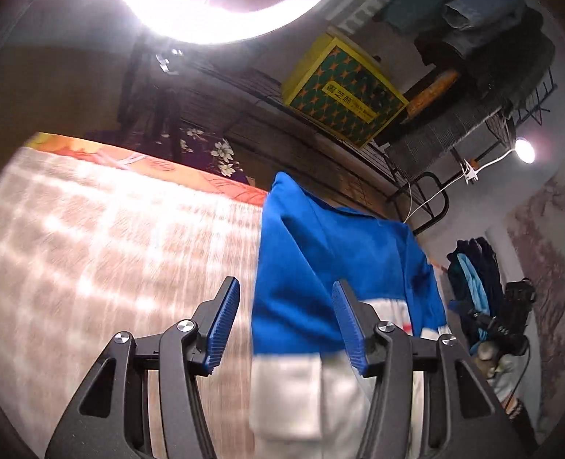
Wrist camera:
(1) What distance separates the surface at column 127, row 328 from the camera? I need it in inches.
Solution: 4.4 inches.
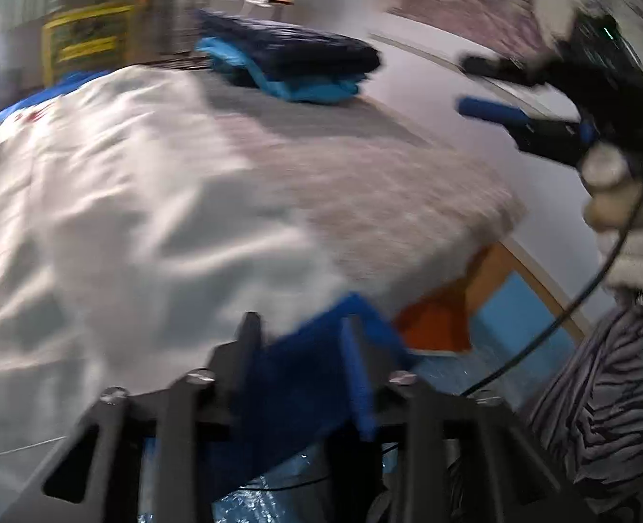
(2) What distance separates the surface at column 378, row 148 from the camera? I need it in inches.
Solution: 15.3 inches.
